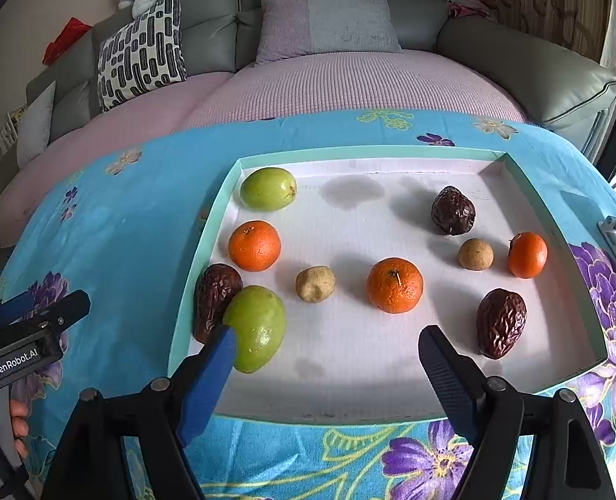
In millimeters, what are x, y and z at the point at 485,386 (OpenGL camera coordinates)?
(54, -42, -63)

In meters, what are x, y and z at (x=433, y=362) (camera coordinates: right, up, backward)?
(0.048, -0.043, -0.091)

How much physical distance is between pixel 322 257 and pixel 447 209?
103 millimetres

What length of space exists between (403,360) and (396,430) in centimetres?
4.5

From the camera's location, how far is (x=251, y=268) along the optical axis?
0.197 metres

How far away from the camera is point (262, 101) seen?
448mm

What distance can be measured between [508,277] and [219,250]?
0.775ft

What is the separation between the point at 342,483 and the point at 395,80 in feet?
1.894

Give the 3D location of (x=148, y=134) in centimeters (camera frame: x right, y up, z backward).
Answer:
(-36.3, 25.9, -50.3)

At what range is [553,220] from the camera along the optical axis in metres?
0.166

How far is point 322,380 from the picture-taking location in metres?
0.155

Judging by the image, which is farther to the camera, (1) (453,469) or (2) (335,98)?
(2) (335,98)

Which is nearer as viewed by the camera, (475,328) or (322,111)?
(475,328)

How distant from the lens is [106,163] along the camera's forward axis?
0.406 m

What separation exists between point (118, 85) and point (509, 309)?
1137 mm

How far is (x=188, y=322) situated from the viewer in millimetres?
168

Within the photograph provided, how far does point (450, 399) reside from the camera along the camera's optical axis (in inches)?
2.86

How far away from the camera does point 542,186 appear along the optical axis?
0.228 m

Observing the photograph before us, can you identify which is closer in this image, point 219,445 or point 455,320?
point 219,445

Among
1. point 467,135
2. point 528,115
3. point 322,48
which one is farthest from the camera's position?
point 322,48

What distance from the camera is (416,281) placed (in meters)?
0.158

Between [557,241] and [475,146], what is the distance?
6.96 inches

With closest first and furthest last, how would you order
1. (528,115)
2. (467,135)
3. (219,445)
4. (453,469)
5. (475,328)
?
(453,469)
(219,445)
(475,328)
(467,135)
(528,115)
